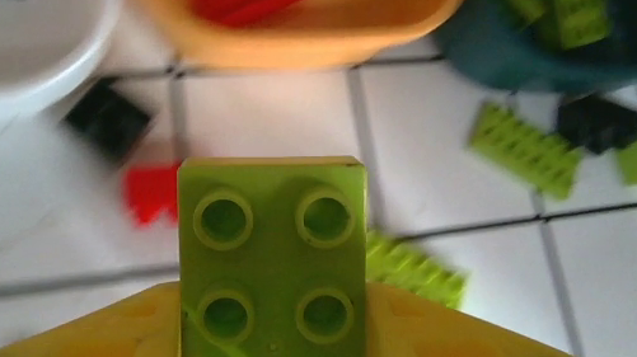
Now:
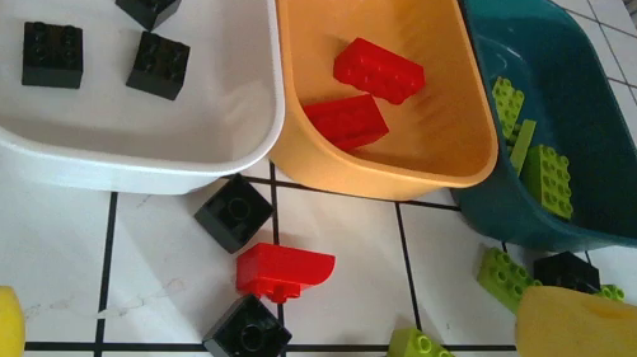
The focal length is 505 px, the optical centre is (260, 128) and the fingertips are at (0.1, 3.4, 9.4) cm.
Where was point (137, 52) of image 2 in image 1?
out of view
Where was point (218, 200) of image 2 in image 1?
[85, 114]
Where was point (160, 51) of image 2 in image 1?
out of view
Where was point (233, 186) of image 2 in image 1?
[95, 95]
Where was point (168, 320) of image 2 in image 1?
[52, 254]
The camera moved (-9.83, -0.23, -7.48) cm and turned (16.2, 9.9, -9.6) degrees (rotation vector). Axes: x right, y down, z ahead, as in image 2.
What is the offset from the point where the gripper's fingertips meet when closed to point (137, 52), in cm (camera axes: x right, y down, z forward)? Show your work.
Match in image 1: out of view, so can't triangulate
Depth by eye ≈ 30.3 cm
Right of the camera = (x - centre x) * depth / focal length = (137 - 260) * 30.3 / 505 = -7.4 cm
Down from the camera = (y - centre y) * depth / focal length = (52 - 128) * 30.3 / 505 = -4.6 cm
From the fingertips = (right, down, depth) - fingertips = (-7.4, -4.6, 30.3) - (0.1, 3.4, 9.4) = (-7.5, -8.0, 20.9) cm
Would the fingertips close on that exact spot? no
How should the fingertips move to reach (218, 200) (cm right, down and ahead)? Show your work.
Match in image 1: (85, 114)
Lens distortion: small
Corrected for the turn = (85, 114) rotated by (-16.2, -9.9, 9.6) degrees = (-33, 223)
Disparity in x = -33 - 218 = -251 px
Pixels from centre = -33 - 260 = -293 px
Depth = (focal length * move right - pixels from centre * move ahead) / disparity = (505 * (-9.83) - (-293) * (-7.48)) / (-251) = (-4964.15 - 2191.64) / (-251) = -7155.79 / (-251) = 28.5 cm
Right of the camera = (x - centre x) * depth / focal length = (218 - 260) * 28.5 / 505 = -2.4 cm
Down from the camera = (y - centre y) * depth / focal length = (200 - 128) * 28.5 / 505 = 4.1 cm
From the fingertips = (right, down, depth) - fingertips = (-2.4, 4.1, 28.5) - (0.1, 3.4, 9.4) = (-2.5, 0.7, 19.1) cm
Would the fingertips close on that exact spot? no
